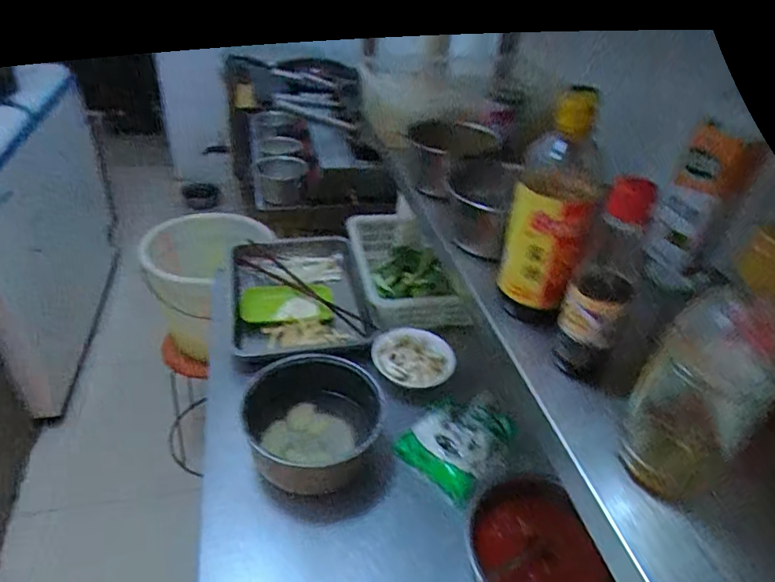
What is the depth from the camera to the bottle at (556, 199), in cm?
46.0
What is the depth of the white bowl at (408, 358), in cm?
96.3
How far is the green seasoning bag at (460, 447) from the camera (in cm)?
84.8
